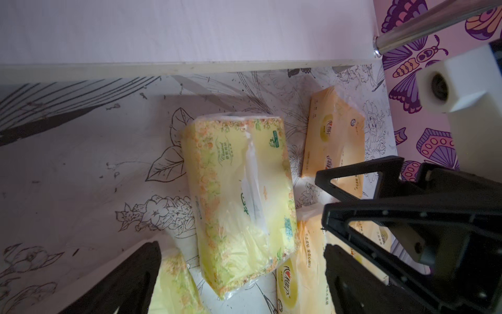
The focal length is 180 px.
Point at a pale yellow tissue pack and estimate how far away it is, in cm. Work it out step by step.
Location: (234, 149)
Edges: (229, 115), (253, 278)
Size in the image = sqrt((253 - 229)^2 + (278 - 115)^2) = 165 px
Physical size ≈ 11.7 cm
Depth = focal length * physical size / size in the image = 180 * 11.7 / 165 = 12.8 cm
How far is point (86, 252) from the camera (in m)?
0.117
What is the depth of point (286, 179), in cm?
16.0
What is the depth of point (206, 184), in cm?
11.8
